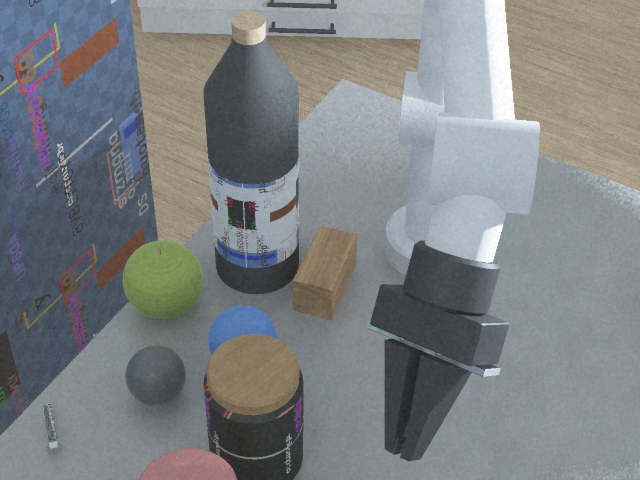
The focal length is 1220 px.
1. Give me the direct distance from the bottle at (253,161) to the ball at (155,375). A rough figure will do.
approximately 9 inches
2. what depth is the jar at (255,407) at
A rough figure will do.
approximately 39 inches
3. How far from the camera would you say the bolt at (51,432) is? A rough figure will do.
approximately 44 inches
